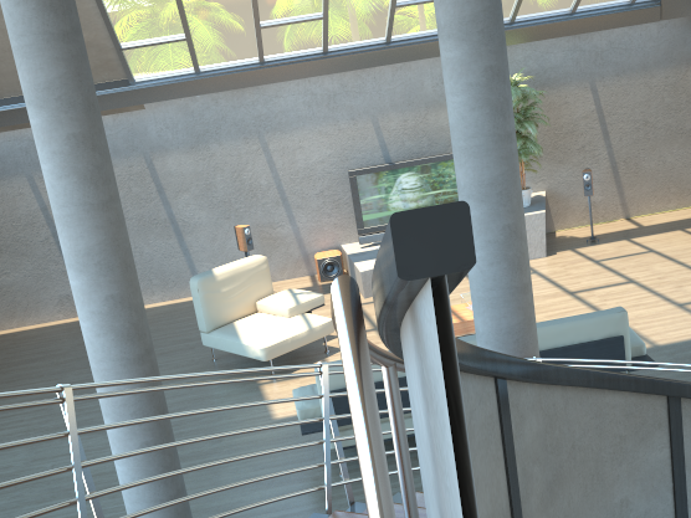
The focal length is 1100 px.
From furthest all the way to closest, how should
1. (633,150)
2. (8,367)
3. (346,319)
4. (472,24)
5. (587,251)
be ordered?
(633,150) > (587,251) > (8,367) > (472,24) > (346,319)

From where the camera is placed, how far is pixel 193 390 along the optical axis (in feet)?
37.8

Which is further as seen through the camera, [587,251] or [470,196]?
[587,251]

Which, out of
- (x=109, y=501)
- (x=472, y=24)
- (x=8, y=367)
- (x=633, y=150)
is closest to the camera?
(x=472, y=24)

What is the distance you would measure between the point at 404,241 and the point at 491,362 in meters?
2.20

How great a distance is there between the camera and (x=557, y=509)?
172 inches

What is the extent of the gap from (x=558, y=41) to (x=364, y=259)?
395 centimetres

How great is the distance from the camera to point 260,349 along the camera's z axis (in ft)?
37.2

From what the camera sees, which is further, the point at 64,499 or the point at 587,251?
the point at 587,251

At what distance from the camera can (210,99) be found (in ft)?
47.7

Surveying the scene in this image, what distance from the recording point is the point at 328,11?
1239 cm

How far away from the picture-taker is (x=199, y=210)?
14853 mm

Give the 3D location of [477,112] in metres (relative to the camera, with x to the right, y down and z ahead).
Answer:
(0.75, -0.83, 6.31)

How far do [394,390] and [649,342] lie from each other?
27.8 feet

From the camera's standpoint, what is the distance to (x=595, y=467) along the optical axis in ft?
15.6

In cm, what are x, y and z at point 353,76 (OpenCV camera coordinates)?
(11, -239, 1466)

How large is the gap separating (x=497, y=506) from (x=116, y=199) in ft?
11.2

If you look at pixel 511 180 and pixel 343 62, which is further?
pixel 343 62

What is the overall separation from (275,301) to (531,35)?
4.73m

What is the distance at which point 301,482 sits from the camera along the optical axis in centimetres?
899

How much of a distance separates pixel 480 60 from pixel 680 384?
7.07 feet

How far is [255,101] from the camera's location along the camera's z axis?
14600mm

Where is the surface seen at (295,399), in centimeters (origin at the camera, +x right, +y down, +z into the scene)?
(-23, 65, 507)
